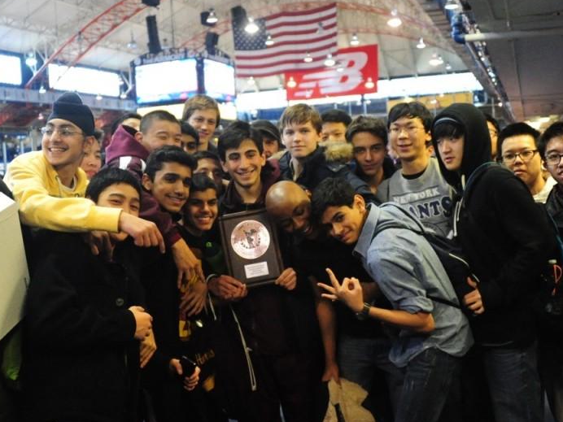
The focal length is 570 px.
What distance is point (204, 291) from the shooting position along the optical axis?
2.88m

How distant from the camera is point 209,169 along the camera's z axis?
11.8 ft

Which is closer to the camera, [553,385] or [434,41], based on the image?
[553,385]

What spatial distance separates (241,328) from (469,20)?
5736 mm

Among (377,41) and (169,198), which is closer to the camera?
(169,198)

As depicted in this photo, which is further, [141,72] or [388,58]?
[388,58]

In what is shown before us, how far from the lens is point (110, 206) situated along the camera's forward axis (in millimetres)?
2363

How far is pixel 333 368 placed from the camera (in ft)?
9.69

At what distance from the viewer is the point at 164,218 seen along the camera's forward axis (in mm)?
2684

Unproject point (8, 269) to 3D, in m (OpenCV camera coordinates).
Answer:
(-1.00, 0.21, 2.05)

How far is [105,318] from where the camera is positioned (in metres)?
2.07

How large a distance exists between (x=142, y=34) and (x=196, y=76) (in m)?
13.4

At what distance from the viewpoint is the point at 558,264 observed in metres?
2.74

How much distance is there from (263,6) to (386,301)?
28.6 meters

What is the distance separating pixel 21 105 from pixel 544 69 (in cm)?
2056

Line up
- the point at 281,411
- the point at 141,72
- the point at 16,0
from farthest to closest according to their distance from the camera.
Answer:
the point at 16,0, the point at 141,72, the point at 281,411

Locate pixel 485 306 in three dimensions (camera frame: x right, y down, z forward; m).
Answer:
(0.92, 0.43, 2.59)

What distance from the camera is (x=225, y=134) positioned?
3243 millimetres

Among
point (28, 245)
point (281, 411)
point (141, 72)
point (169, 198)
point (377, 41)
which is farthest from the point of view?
point (377, 41)

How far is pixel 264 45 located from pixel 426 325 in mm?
16578

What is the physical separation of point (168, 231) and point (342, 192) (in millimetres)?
841

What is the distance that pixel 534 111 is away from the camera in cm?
2029

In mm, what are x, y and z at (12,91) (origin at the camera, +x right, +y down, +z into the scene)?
(-10579, -4704, 22103)
